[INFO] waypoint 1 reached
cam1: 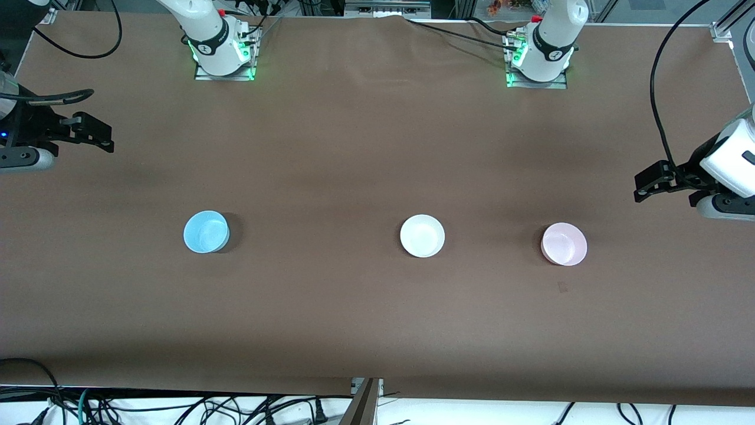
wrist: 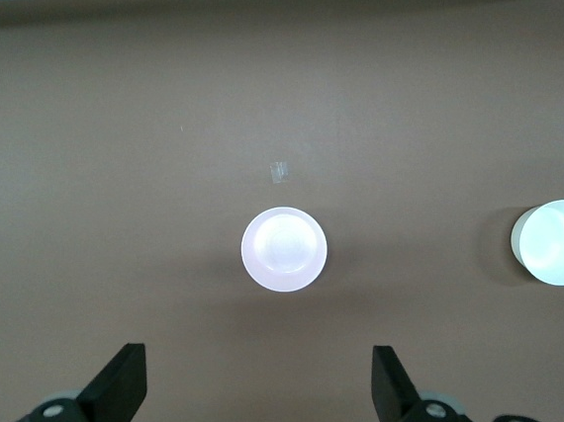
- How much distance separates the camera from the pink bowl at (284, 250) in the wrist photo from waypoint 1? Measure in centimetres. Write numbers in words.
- Fifty-eight centimetres
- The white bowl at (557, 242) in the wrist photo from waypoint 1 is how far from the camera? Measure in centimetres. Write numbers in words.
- Fifty-five centimetres
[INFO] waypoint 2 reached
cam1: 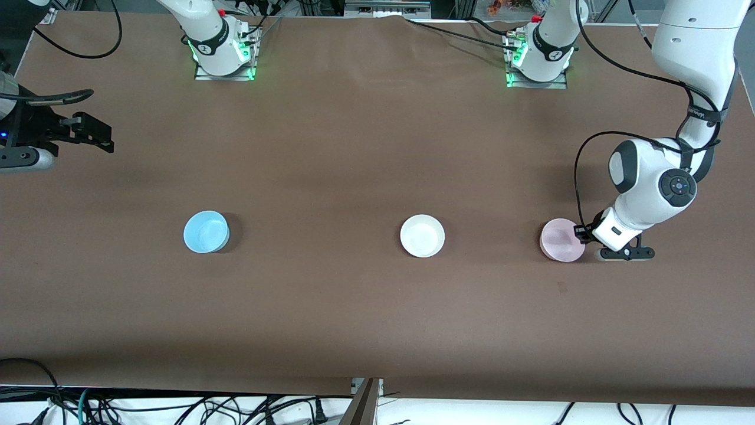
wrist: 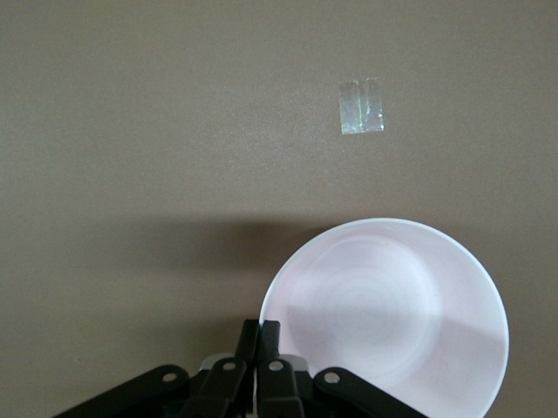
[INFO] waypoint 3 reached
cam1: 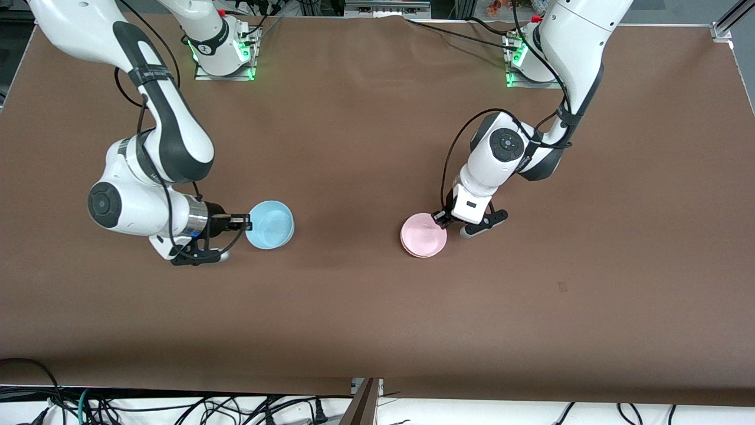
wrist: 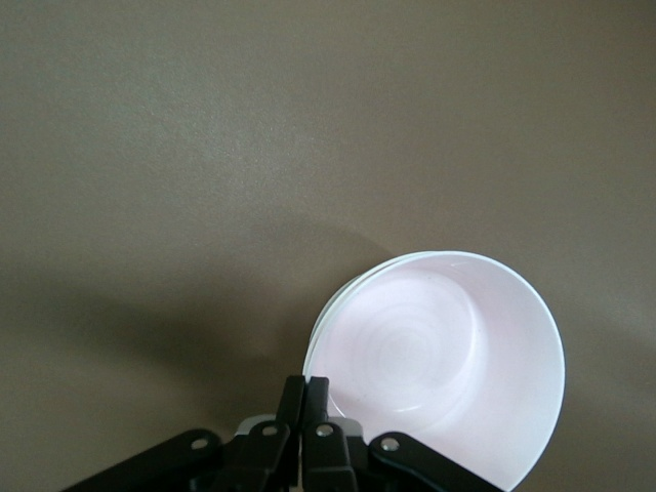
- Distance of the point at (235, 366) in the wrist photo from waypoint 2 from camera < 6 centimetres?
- No
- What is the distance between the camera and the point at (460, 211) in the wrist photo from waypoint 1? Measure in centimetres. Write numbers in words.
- Fifty-six centimetres
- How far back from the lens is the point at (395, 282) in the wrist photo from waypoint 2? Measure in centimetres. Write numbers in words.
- Twenty centimetres
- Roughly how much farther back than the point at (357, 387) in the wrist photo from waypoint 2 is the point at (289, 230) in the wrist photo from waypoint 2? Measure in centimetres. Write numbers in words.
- Nine centimetres
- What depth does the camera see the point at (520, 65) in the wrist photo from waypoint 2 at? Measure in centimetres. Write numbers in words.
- Nineteen centimetres
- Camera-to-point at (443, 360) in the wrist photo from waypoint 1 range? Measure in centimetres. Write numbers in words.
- Fifty-eight centimetres
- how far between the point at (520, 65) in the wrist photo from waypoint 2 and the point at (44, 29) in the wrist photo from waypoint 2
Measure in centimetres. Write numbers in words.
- Twenty-six centimetres
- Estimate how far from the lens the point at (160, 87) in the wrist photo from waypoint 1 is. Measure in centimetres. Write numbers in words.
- Fifty-six centimetres
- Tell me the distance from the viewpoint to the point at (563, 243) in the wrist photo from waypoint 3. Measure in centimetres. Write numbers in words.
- Twenty-five centimetres
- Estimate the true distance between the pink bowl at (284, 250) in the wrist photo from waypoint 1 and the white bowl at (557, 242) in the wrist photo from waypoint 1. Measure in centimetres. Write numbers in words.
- Forty centimetres
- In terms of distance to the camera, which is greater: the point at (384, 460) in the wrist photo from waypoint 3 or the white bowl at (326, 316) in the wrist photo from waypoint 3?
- The white bowl at (326, 316) in the wrist photo from waypoint 3
